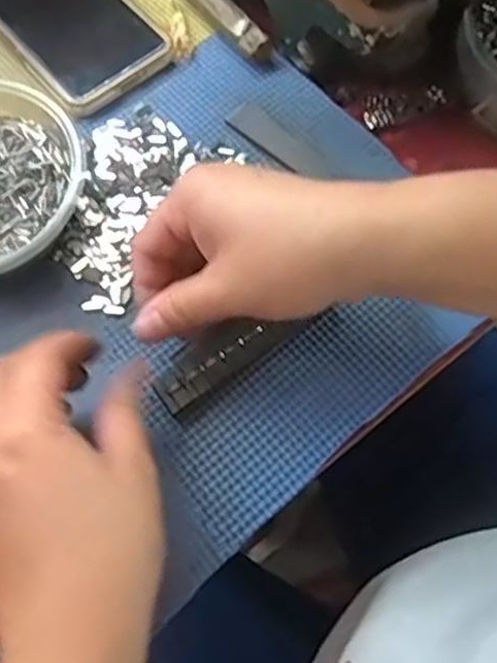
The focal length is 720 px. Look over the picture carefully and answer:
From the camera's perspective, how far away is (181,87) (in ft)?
1.37

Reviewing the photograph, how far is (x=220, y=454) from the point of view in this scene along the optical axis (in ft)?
1.13

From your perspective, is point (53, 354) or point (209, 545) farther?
point (209, 545)

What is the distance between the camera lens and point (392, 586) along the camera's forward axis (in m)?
0.40

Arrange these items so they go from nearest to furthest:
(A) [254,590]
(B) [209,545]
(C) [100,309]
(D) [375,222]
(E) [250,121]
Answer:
(D) [375,222] → (B) [209,545] → (C) [100,309] → (E) [250,121] → (A) [254,590]

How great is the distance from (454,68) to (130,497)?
0.32m

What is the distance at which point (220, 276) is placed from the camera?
0.931 feet

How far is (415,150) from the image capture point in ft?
1.37

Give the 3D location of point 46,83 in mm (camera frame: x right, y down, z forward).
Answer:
(-117, -144, 400)

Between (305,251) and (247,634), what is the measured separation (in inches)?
11.15

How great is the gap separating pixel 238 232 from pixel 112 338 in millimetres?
113

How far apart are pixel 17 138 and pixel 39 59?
0.234 feet

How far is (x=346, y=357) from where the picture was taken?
0.36 metres

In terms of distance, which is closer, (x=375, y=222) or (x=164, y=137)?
(x=375, y=222)

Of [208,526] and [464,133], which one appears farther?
[464,133]

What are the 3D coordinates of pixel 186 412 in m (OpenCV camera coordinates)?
(-0.030, 0.039, 0.345)

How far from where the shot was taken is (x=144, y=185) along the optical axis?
381 millimetres

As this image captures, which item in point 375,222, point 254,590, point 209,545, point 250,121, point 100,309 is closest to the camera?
point 375,222

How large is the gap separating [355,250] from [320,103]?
0.594 feet

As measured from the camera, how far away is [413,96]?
425 millimetres

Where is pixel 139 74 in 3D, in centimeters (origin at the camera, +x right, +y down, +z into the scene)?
(-6.4, -15.2, 41.0)

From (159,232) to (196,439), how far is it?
102 millimetres

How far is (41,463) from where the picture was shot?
0.25m
